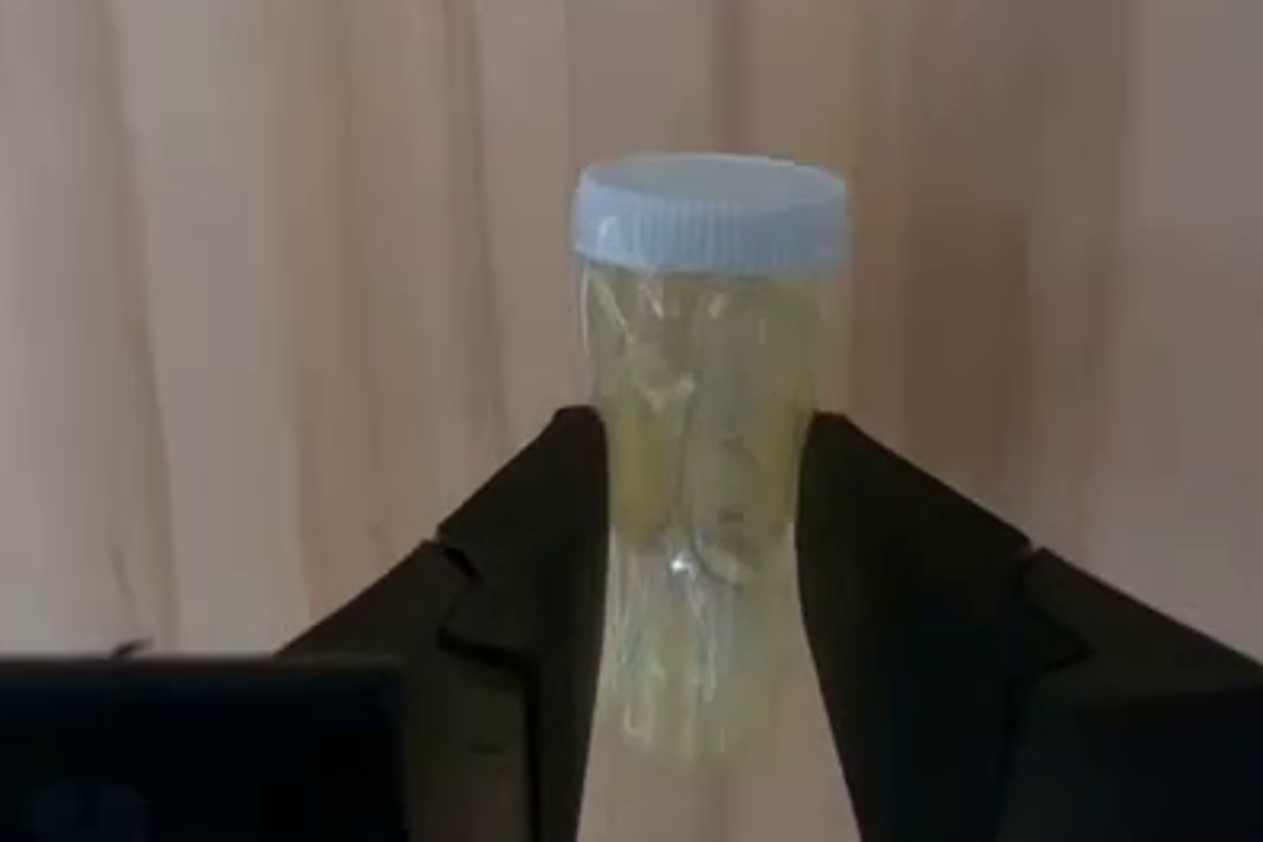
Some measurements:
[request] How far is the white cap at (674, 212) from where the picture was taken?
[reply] ~109 millimetres
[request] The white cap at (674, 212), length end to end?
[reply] ~29 millimetres
